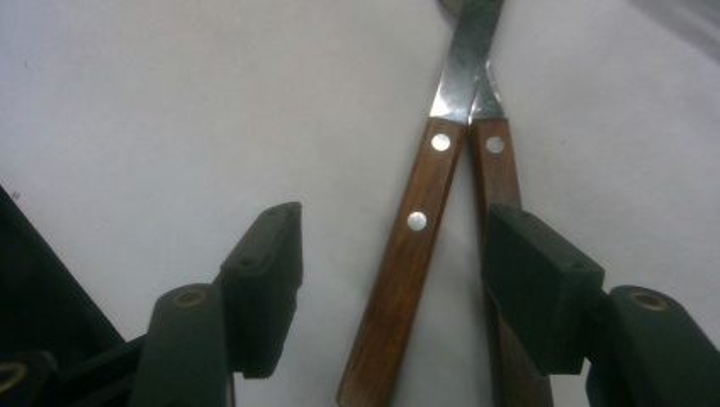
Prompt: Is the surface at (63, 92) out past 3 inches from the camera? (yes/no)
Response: yes

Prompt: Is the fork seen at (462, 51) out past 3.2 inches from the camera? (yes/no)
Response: yes

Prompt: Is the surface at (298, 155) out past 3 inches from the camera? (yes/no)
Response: yes

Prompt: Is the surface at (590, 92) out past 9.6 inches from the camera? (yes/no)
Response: no

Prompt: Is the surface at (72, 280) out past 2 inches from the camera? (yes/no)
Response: yes

